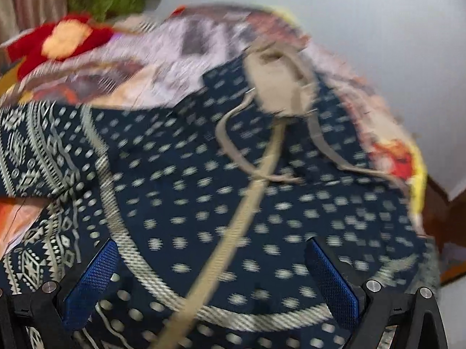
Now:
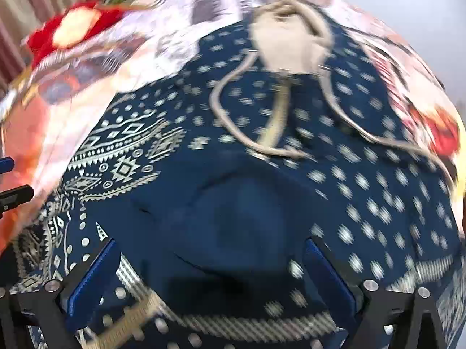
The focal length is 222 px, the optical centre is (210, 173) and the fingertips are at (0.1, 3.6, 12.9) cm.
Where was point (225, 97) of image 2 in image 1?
[228, 130]
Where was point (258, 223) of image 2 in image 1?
[266, 236]
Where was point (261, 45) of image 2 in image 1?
[256, 86]
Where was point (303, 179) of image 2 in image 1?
[296, 199]
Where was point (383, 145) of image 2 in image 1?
[356, 172]
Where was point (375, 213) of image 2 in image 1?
[353, 224]
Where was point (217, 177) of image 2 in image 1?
[226, 199]
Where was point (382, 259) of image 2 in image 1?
[361, 258]
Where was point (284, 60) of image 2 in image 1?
[277, 101]
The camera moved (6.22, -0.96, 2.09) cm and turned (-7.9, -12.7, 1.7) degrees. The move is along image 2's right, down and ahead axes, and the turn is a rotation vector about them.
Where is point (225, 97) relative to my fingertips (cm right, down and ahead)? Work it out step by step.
In image 1: (228, 130)
Lens distortion: small
Corrected for the turn = (228, 130) rotated by (7.9, 12.7, -1.7) degrees = (279, 93)
Parallax in x = 279 - 225 = 54 px
Pixels from centre = 279 - 210 = 69 px
Depth = (focal length × move right - pixels from centre × move ahead) / parallax = (222 × 6.22 - 69 × 2.09) / 54 = (1380.84 - 144.21) / 54 = 1236.63 / 54 = 22.9 cm
Right of the camera ≈ 1.7 cm
Down from the camera ≈ -8.3 cm
Offset = (right, down, depth) - fingertips = (1.7, -8.3, 22.9) - (0.1, 3.6, 12.9) = (1.6, -11.9, 10.0) cm
Between the fingers? no
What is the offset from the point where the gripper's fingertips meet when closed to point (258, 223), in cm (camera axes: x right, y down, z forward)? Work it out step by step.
In image 1: (266, 236)
Lens distortion: small
Corrected for the turn = (266, 236) rotated by (7.9, 12.7, -1.7) degrees = (321, 205)
Parallax in x = 321 - 258 = 63 px
Pixels from centre = 321 - 210 = 111 px
Depth = (focal length × move right - pixels from centre × move ahead) / parallax = (222 × 6.22 - 111 × 2.09) / 63 = (1380.84 - 231.99) / 63 = 1148.85 / 63 = 18.2 cm
Right of the camera ≈ 4.1 cm
Down from the camera ≈ 4.2 cm
Offset = (right, down, depth) - fingertips = (4.1, 4.2, 18.2) - (0.1, 3.6, 12.9) = (4.0, 0.6, 5.3) cm
Between the fingers? no
